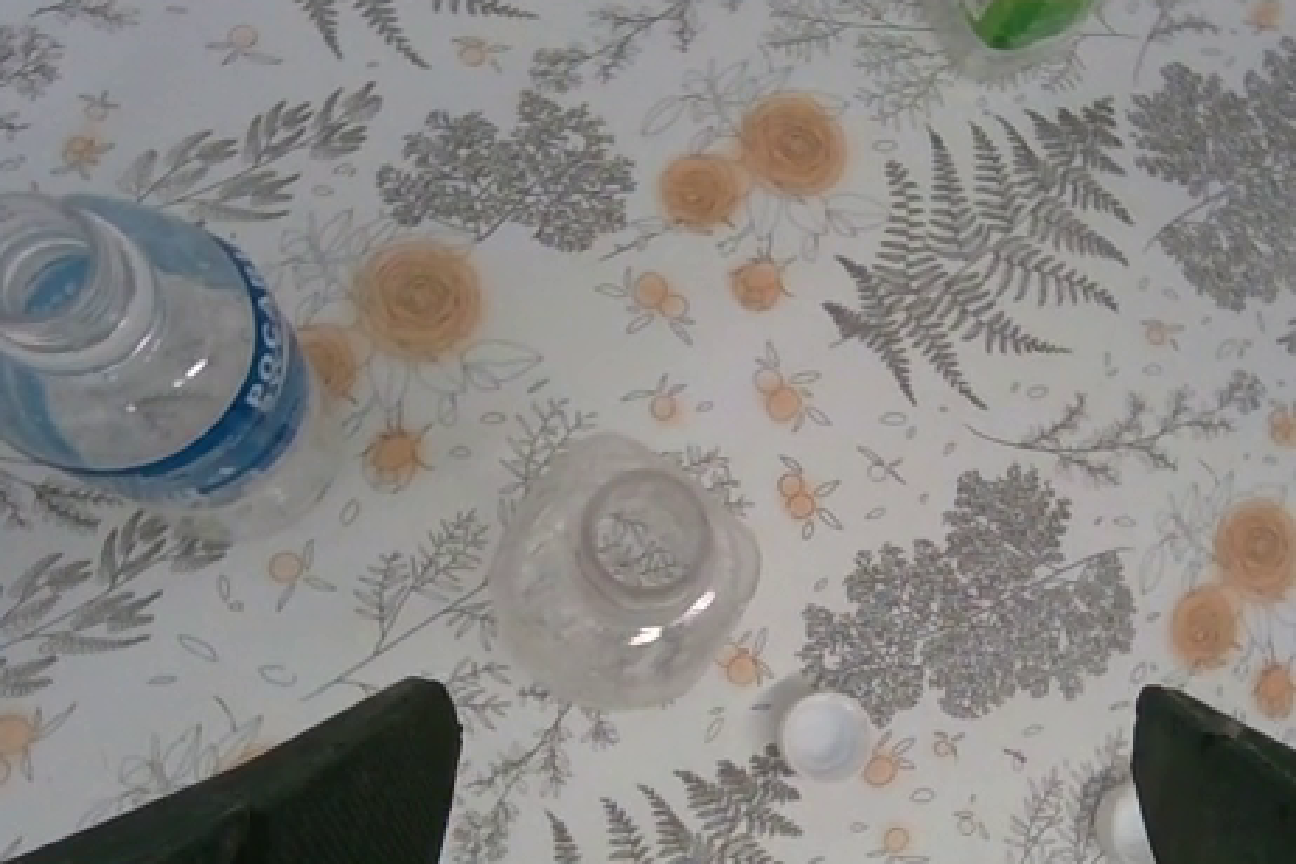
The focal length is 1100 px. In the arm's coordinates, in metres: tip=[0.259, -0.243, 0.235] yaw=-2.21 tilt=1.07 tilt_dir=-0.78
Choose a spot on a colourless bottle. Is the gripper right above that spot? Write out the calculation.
Colourless bottle: pixel (624, 565)
Where the gripper would land: (626, 744)
Gap right in the image ≈ -0.002 m
Gap up in the image ≈ 0.060 m
Image right, in the arm's axes = (cos(yaw), sin(yaw)) = (cos(-2.21), sin(-2.21)) = (-0.597, -0.803)
Image up, in the arm's axes = (-sin(yaw), cos(yaw)) = (0.803, -0.597)
Move = gap right × image right + gap up × image up = -0.002 × (-0.597, -0.803) + 0.060 × (0.803, -0.597) = (0.049, -0.034) m
New position = tip + move = (0.259, -0.243) + (0.049, -0.034) = (0.308, -0.277) m
Distance to move = √(0.049² + (-0.034)²) = 0.060 m
Lined up (within 0.02 m)? 0.060 ≥ 0.02, so no
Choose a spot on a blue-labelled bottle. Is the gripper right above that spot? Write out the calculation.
Blue-labelled bottle: pixel (119, 343)
Where the gripper would land: (626, 744)
Gap right in the image ≈ -0.115 m
Gap up in the image ≈ 0.073 m
Image right, in the arm's axes = (cos(yaw), sin(yaw)) = (cos(-2.21), sin(-2.21)) = (-0.597, -0.803)
Image up, in the arm's axes = (-sin(yaw), cos(yaw)) = (0.803, -0.597)
Move = gap right × image right + gap up × image up = -0.115 × (-0.597, -0.803) + 0.073 × (0.803, -0.597) = (0.127, 0.049) m
New position = tip + move = (0.259, -0.243) + (0.127, 0.049) = (0.386, -0.194) m
Distance to move = √(0.127² + 0.049²) = 0.136 m
Lined up (within 0.02 m)? 0.136 ≥ 0.02, so no
